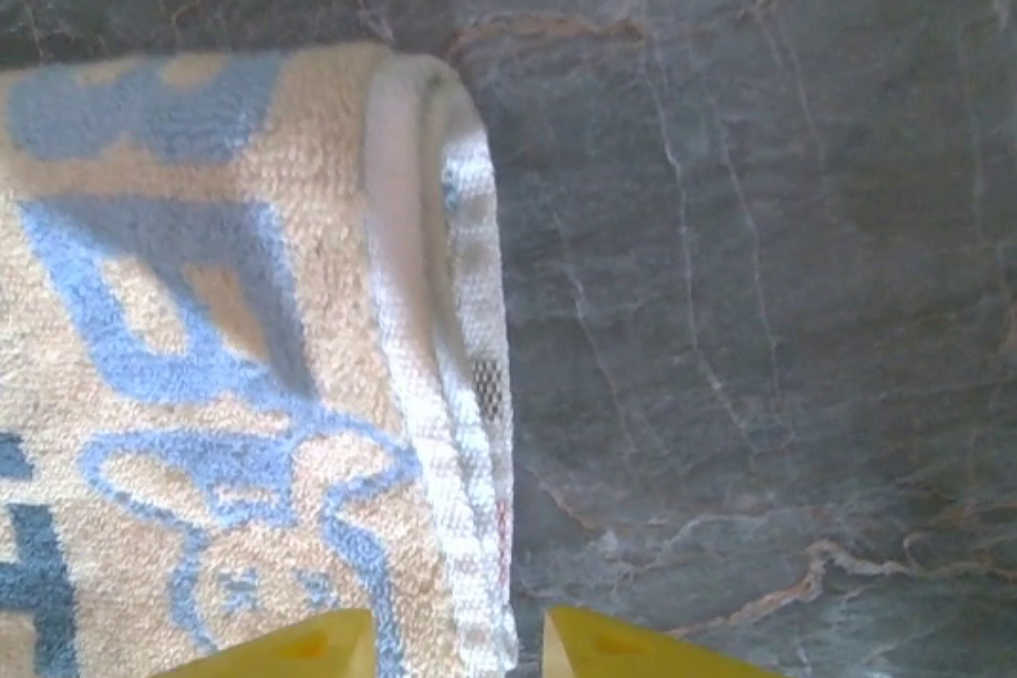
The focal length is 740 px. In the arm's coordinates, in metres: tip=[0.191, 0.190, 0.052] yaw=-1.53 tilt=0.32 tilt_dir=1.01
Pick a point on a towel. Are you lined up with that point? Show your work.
Towel: at (177, 406)
Where the gripper would land: (492, 564)
Gap right in the picture ≈ -0.049 m
Gap up in the picture ≈ 0.022 m
Picture right, in the arm's axes = (cos(yaw), sin(yaw)) = (cos(-1.53), sin(-1.53)) = (0.041, -0.999)
Picture up, in the arm's axes = (-sin(yaw), cos(yaw)) = (0.999, 0.041)
Move = gap right × picture right + gap up × picture up = -0.049 × (0.041, -0.999) + 0.022 × (0.999, 0.041) = (0.020, 0.050) m
Target = tip + move = (0.191, 0.190) + (0.020, 0.050) = (0.211, 0.240) m
Length of the move = √(0.020² + 0.050²) = 0.054 m
Lined up (within 0.02 m)? 0.054 ≥ 0.02, so no
